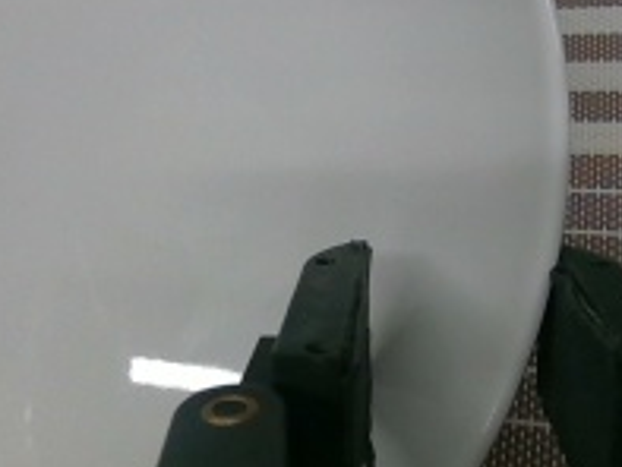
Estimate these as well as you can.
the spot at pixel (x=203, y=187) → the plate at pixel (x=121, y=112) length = 3 cm
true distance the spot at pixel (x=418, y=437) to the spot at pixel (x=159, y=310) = 6 cm
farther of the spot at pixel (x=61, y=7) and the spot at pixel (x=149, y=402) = the spot at pixel (x=61, y=7)
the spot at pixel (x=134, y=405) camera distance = 12 cm
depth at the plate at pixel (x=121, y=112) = 15 cm
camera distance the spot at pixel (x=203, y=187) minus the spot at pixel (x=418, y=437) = 4 cm
